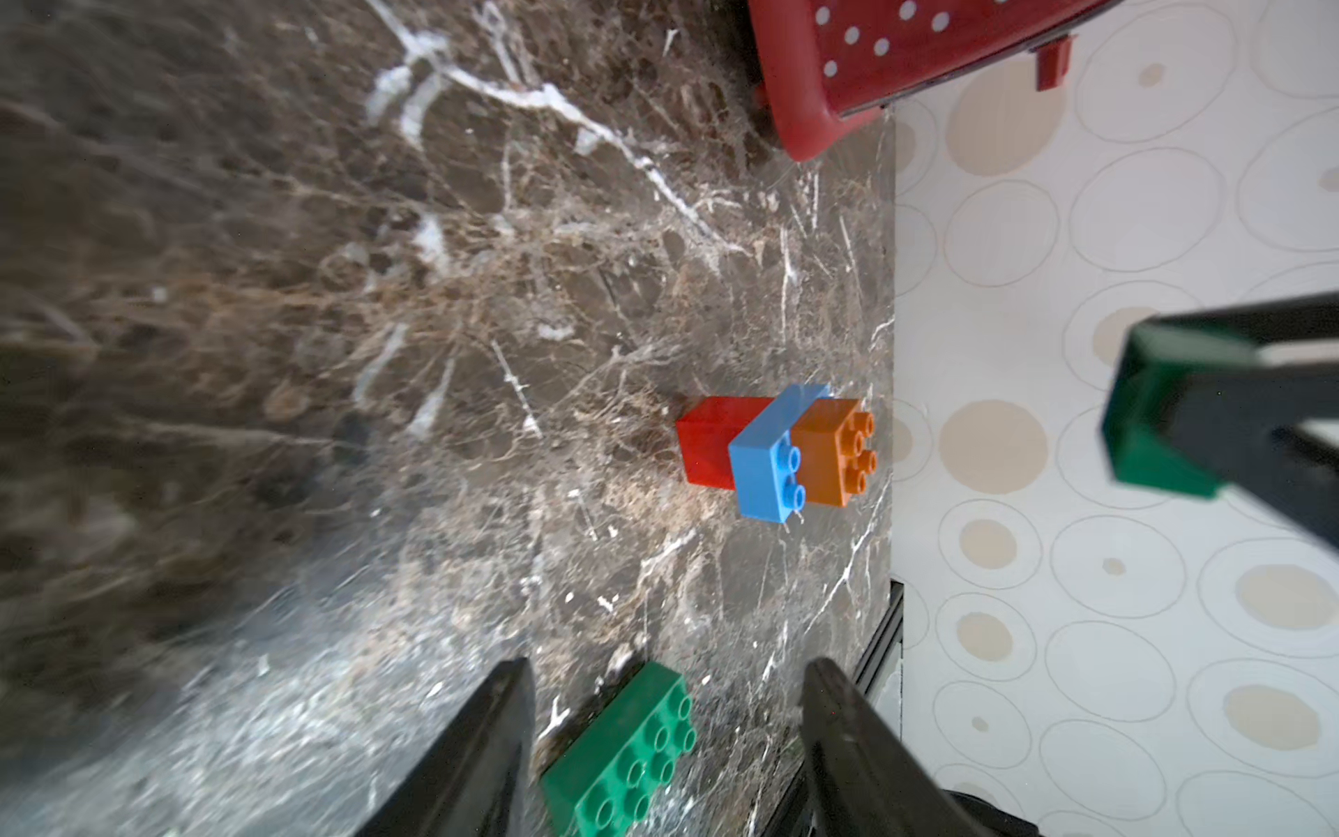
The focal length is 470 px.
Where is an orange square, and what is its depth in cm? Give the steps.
Pixel: (833, 452)
Endpoints: (831, 398), (838, 507)
Span in pixels = √((838 − 831)² + (507 − 398)²) = 109 px
Real span ≈ 4.2 cm
Depth = focal length × real span / span in pixels = 470 × 4.2 / 109 = 18.1 cm
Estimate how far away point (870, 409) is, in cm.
48.0
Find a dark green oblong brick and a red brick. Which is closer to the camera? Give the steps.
Dark green oblong brick: at (624, 753), depth ≈ 17.8 cm
Red brick: at (714, 442), depth ≈ 21.4 cm
Depths: 17.8 < 21.4
Closer: dark green oblong brick
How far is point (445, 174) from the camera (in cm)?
13.5
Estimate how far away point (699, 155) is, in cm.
23.0
